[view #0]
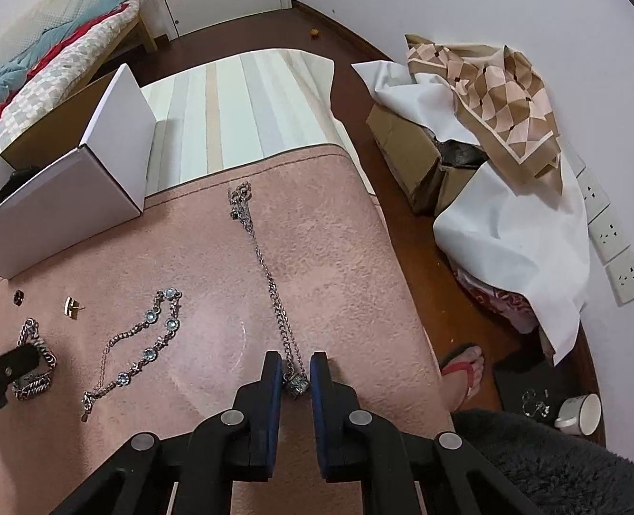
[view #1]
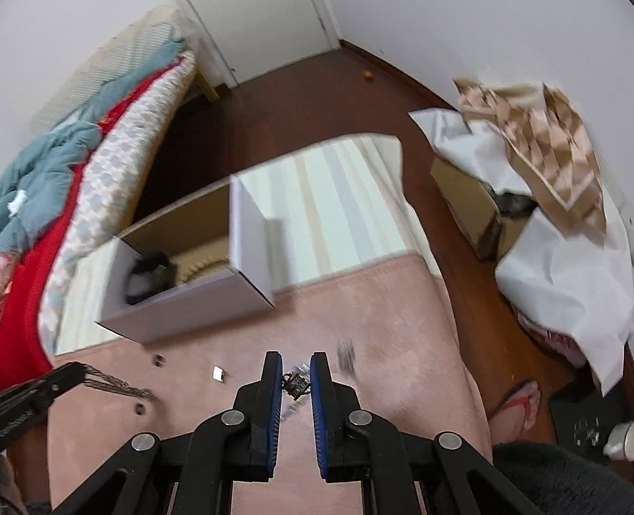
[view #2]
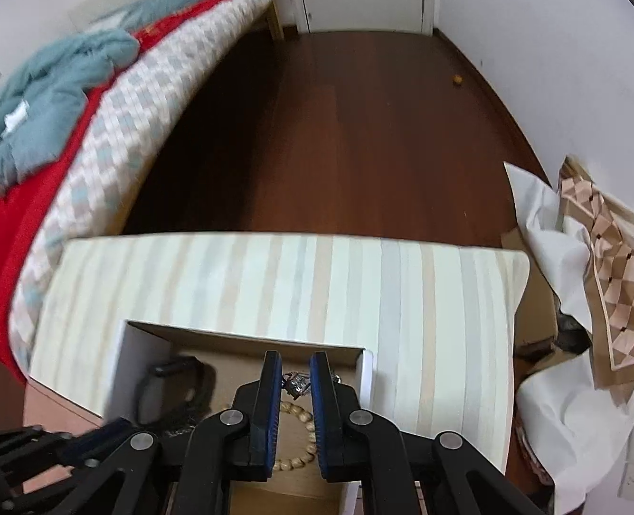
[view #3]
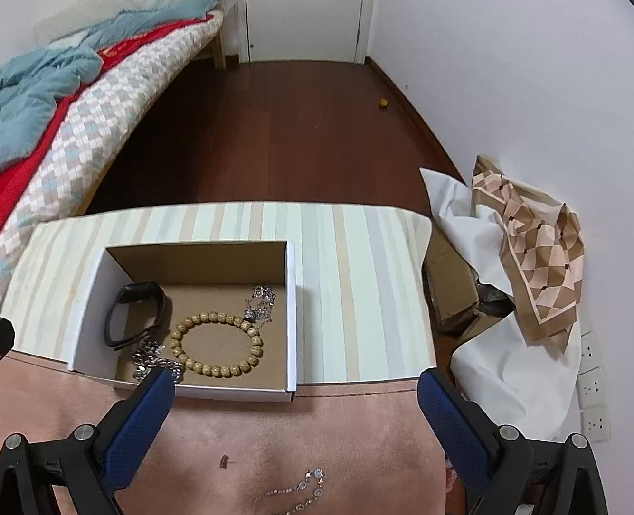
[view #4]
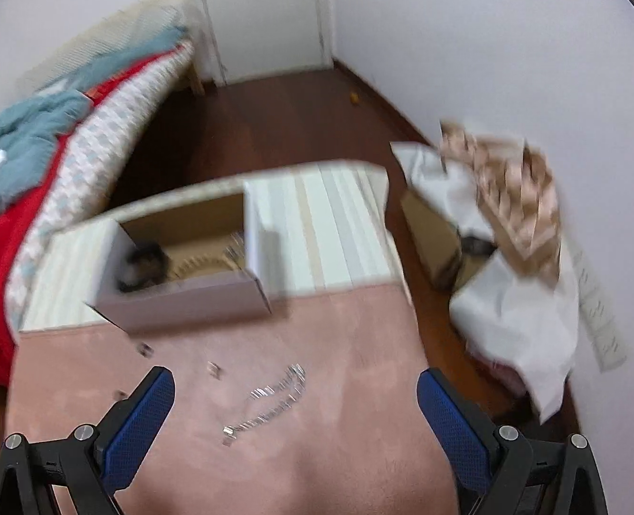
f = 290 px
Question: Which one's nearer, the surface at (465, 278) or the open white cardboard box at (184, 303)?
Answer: The open white cardboard box at (184, 303)

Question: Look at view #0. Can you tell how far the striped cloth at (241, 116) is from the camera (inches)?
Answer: 8.4 inches

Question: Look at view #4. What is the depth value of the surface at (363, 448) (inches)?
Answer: 8.3 inches

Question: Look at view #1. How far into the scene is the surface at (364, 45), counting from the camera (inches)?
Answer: 60.5 inches

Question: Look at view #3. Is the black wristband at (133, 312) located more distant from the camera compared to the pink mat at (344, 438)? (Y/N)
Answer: Y

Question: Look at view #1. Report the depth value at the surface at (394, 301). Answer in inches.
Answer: 9.5 inches

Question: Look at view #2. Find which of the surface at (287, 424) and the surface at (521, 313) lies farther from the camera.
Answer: The surface at (521, 313)

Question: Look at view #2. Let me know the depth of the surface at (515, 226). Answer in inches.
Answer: 30.4 inches

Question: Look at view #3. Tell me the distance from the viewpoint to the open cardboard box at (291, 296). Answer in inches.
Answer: 8.3 inches

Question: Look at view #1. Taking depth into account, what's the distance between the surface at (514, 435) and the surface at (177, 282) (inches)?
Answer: 26.3 inches

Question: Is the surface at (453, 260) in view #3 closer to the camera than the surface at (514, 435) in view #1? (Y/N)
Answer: N

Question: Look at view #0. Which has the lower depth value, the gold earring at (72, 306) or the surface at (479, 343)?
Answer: The gold earring at (72, 306)

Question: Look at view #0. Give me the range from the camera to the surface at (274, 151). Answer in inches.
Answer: 7.5 inches

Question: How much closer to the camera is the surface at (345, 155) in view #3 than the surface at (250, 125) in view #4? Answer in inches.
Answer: 11.1 inches

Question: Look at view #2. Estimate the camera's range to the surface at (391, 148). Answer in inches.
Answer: 37.3 inches

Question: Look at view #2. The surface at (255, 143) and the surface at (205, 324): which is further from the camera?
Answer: The surface at (255, 143)

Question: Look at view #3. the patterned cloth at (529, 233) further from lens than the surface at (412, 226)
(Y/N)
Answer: Y

